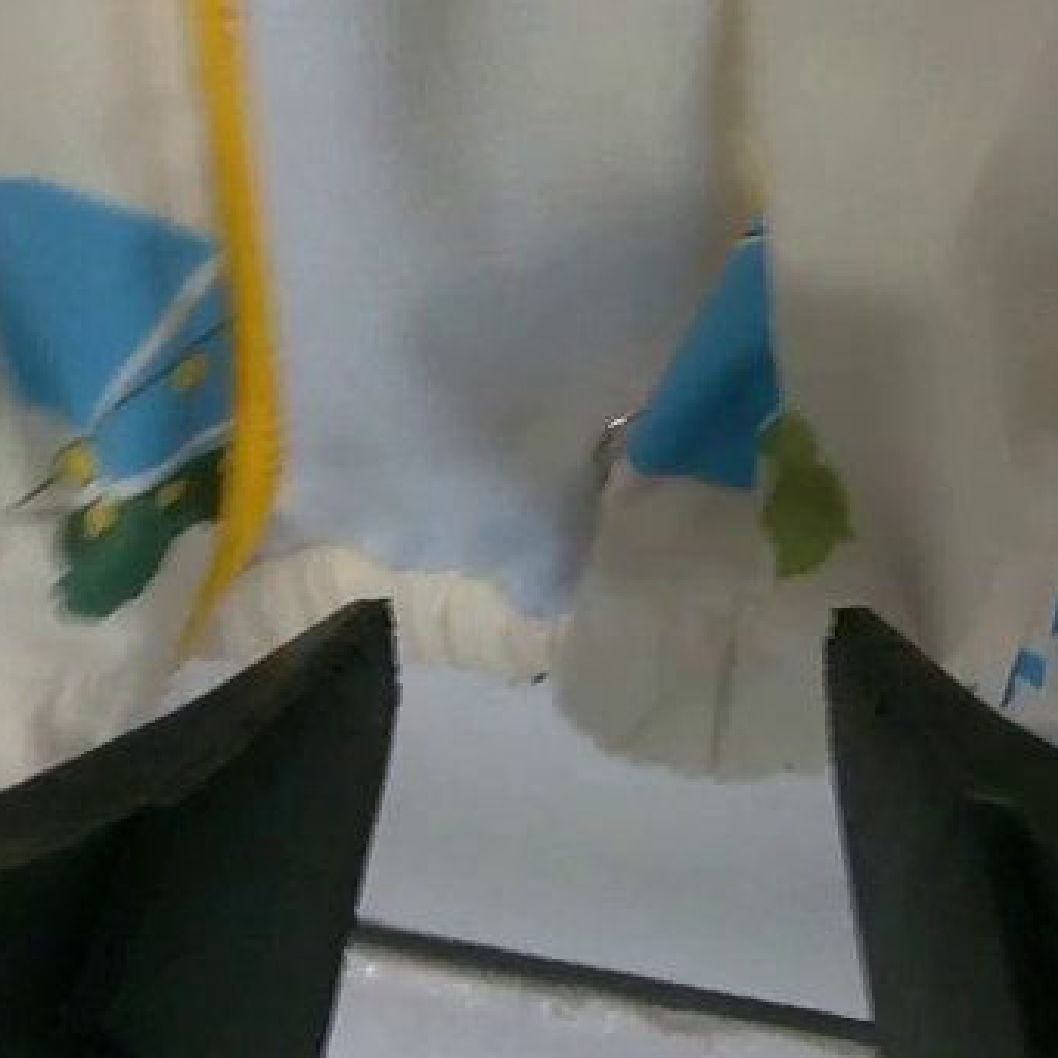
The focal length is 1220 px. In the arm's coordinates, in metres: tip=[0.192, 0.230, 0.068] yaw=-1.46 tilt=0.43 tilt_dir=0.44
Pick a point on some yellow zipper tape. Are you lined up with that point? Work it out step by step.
Yellow zipper tape: at (228, 209)
Spot straight below the gripper: (639, 539)
Offset right in the image ≈ -0.052 m
Offset up in the image ≈ 0.045 m
Image right, in the arm's axes = (cos(yaw), sin(yaw)) = (cos(-1.46), sin(-1.46)) = (0.111, -0.994)
Image up, in the arm's axes = (-sin(yaw), cos(yaw)) = (0.994, 0.111)
Move = offset right * image right + offset up * image up = -0.052 * (0.111, -0.994) + 0.045 * (0.994, 0.111) = (0.039, 0.057) m
New position = tip + move = (0.192, 0.230) + (0.039, 0.057) = (0.231, 0.287) m
Length of the move = sqrt(0.039^2 + 0.057^2) = 0.069 m
Lined up (within 0.02 m)? 0.069 >= 0.02, so no
